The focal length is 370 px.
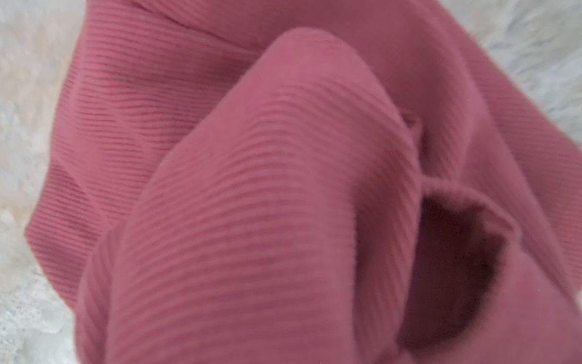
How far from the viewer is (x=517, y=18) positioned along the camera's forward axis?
0.137 meters

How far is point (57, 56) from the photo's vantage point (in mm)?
124

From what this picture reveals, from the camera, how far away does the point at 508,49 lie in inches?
5.47

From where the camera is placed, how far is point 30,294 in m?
0.142

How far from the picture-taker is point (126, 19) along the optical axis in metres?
0.084

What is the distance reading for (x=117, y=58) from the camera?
3.34 inches

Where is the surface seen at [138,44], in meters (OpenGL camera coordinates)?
(-0.038, 0.032, -0.085)

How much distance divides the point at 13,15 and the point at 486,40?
0.173 meters

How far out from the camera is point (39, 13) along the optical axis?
0.395 feet

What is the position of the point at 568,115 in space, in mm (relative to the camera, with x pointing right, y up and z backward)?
(97, 23, -146)

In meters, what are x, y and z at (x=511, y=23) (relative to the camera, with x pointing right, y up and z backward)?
(0.075, 0.053, -0.137)

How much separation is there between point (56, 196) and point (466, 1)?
152 millimetres

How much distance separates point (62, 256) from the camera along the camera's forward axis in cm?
11.3

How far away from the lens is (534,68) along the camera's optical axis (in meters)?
0.141

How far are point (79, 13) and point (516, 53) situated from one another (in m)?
0.158

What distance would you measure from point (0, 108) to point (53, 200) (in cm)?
5.0
